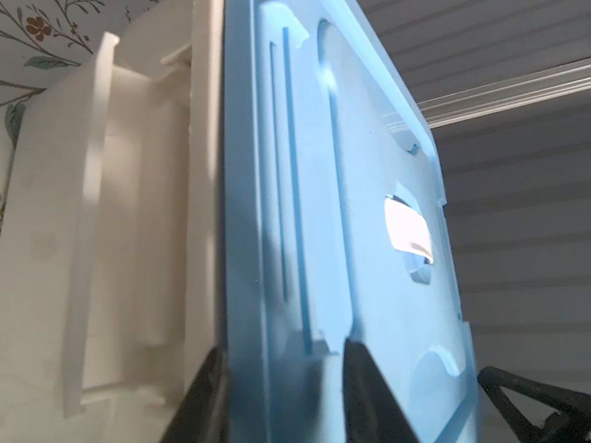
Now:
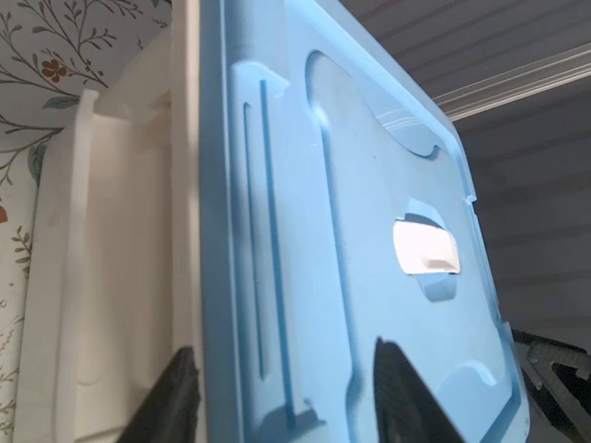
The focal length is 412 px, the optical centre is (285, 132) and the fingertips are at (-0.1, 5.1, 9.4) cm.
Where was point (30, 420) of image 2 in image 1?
out of view
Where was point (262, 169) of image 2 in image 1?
[284, 108]
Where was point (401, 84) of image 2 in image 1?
[391, 76]
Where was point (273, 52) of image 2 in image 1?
[295, 3]
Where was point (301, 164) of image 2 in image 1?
[314, 117]
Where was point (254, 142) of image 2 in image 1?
[278, 80]
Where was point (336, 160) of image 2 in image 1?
[341, 124]
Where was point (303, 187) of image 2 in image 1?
[315, 137]
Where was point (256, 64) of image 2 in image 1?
[283, 7]
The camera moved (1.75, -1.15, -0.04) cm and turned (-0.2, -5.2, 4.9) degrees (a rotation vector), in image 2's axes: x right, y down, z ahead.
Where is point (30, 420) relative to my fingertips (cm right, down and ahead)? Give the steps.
In image 1: out of view, so can't triangulate
Depth ≈ 19.9 cm
Right of the camera ≈ -12.4 cm
Down from the camera ≈ 13.0 cm
Offset = (right, down, depth) - fingertips = (-12.4, 13.0, 19.9) - (-0.1, 5.1, 9.4) = (-12.3, 7.9, 10.5) cm
Between the fingers? no
